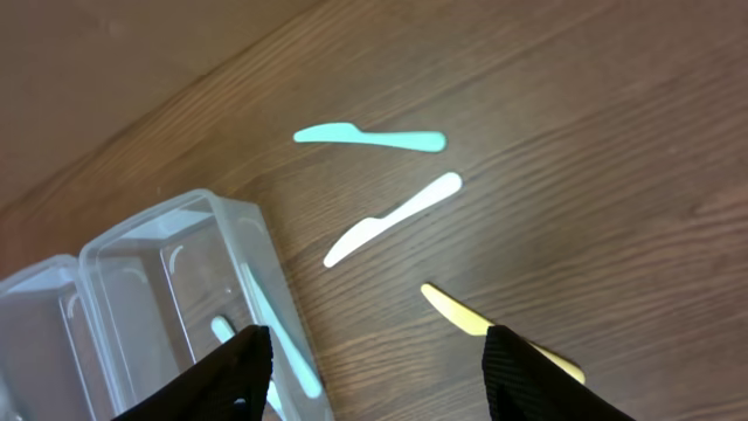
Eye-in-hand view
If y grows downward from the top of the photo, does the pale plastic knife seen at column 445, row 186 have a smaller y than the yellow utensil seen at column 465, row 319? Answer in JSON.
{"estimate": "yes"}

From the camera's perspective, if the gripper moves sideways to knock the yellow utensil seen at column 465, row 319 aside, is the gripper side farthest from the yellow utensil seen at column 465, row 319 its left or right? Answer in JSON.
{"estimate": "left"}

